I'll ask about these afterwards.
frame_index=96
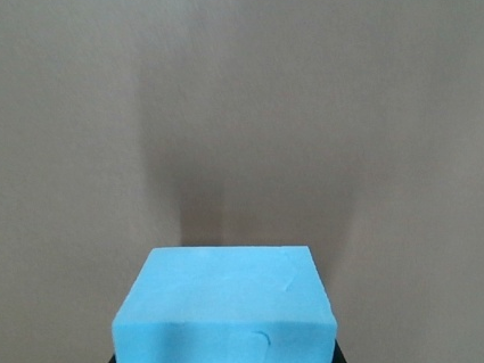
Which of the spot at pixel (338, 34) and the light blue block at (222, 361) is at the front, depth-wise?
the light blue block at (222, 361)

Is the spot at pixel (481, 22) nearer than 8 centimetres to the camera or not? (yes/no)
no

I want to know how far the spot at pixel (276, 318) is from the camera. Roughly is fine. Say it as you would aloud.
twelve centimetres

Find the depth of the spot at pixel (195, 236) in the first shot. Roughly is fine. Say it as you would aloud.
twenty centimetres

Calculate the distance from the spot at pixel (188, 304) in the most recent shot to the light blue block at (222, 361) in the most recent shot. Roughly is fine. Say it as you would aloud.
two centimetres

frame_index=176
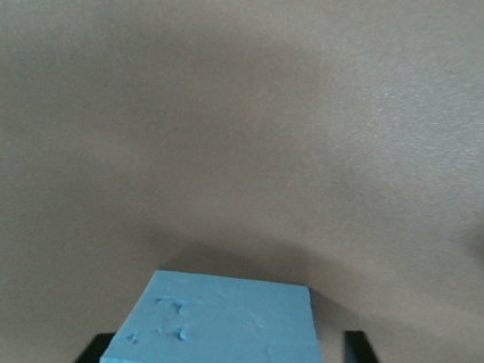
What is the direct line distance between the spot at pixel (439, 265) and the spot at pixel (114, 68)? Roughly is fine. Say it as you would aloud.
fourteen centimetres

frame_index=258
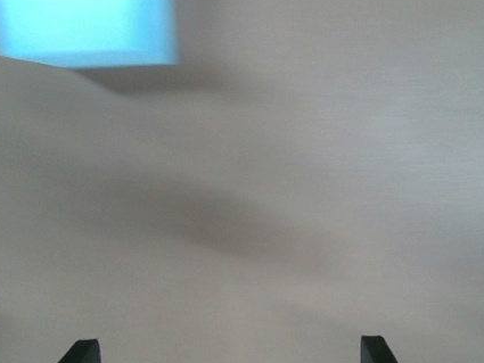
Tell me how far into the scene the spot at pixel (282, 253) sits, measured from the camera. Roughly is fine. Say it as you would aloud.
twenty-five centimetres

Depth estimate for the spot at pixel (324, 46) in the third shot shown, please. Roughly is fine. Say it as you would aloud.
twenty-three centimetres

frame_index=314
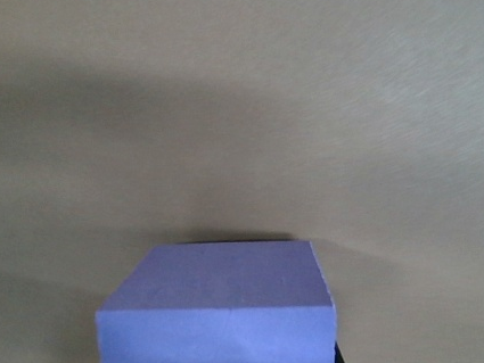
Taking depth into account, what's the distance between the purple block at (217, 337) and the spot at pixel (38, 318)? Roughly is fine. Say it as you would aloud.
eleven centimetres

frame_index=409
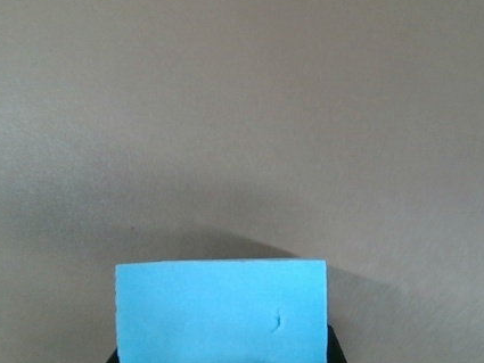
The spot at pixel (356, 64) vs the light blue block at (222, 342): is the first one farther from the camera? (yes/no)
yes

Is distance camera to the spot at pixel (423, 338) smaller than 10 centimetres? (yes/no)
no

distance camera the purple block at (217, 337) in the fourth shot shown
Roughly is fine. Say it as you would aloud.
ten centimetres

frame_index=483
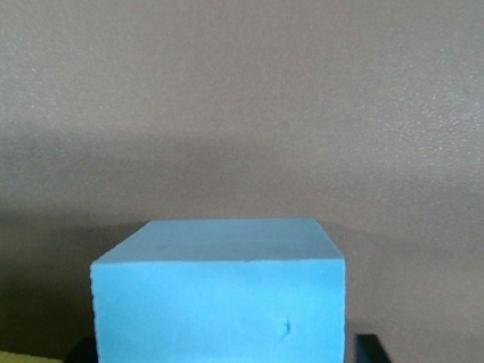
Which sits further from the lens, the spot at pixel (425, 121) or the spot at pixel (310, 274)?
the spot at pixel (425, 121)

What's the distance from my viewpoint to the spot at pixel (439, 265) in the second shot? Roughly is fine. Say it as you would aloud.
sixteen centimetres

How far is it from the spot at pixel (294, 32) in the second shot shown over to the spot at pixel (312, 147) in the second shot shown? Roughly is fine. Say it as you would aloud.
four centimetres

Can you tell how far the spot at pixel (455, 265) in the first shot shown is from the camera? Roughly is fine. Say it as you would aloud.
twenty-one centimetres

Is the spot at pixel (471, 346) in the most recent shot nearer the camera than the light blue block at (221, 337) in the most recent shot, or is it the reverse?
the light blue block at (221, 337) in the most recent shot

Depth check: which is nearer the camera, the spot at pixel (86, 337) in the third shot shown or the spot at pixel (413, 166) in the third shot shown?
the spot at pixel (413, 166) in the third shot shown

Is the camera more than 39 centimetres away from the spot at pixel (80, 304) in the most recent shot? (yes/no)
no

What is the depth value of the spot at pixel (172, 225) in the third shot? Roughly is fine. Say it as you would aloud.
twenty-six centimetres

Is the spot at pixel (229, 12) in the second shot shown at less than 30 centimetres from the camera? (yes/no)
yes

